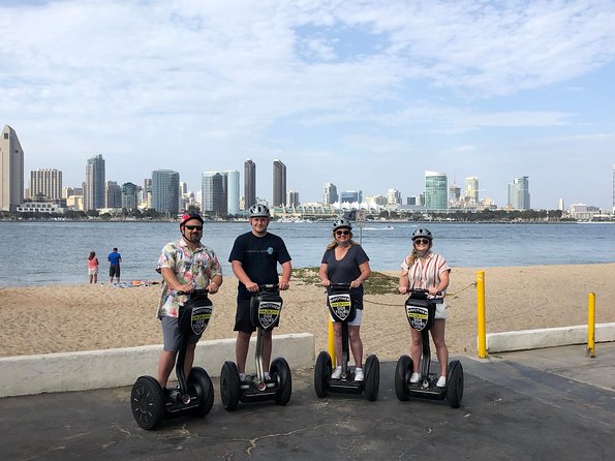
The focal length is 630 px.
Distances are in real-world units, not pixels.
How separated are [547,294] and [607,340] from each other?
1303 centimetres

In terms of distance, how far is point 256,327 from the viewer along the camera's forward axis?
598cm

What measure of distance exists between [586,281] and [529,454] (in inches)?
951

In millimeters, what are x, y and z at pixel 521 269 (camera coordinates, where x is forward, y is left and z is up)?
(33432, -11407, -2071)

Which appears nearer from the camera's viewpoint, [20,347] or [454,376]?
[454,376]

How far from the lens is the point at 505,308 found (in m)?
18.2

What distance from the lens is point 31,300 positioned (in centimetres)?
1992

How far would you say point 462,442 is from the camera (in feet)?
16.8

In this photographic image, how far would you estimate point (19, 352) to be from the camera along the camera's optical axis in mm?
11014

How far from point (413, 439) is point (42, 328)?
37.0ft

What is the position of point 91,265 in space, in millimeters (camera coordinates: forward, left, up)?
(28077, 9707, -1560)

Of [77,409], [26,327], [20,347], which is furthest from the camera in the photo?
[26,327]

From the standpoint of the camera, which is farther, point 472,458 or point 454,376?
point 454,376

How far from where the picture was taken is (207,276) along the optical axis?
18.5ft

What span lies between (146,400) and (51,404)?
4.23ft

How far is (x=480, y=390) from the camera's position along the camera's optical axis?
6.82 m

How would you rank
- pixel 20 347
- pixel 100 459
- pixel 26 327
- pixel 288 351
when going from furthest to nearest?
pixel 26 327 → pixel 20 347 → pixel 288 351 → pixel 100 459

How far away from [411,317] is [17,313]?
13467 millimetres

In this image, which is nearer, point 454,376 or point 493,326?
point 454,376

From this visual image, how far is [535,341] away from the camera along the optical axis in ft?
29.7

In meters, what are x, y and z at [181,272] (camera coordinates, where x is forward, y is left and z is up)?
(5.52, 1.11, -0.37)

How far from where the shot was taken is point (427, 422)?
224 inches

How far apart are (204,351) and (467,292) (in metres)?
16.3
